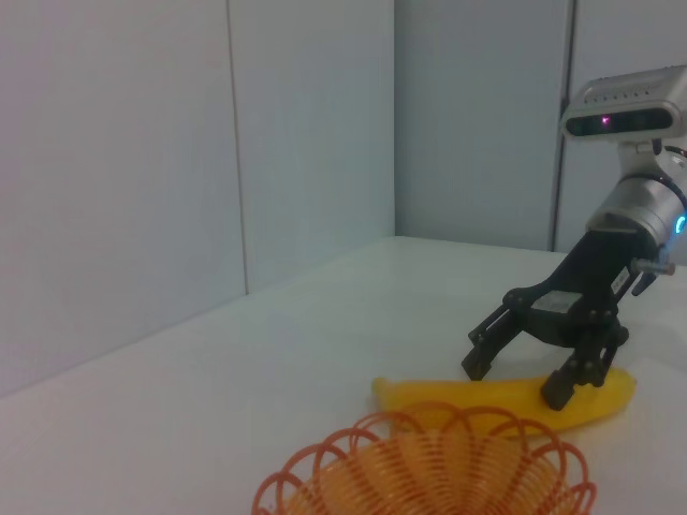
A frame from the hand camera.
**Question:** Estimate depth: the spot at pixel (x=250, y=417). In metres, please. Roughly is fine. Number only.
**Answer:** 0.46

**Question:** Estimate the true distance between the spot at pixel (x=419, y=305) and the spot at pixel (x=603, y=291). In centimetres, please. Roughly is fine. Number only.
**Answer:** 27

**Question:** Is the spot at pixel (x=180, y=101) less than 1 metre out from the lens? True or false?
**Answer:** true

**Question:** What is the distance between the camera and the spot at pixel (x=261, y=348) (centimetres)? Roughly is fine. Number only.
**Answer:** 58

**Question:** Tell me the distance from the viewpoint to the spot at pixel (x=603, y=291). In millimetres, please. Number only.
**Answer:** 436

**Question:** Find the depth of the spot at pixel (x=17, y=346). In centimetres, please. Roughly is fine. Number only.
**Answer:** 50

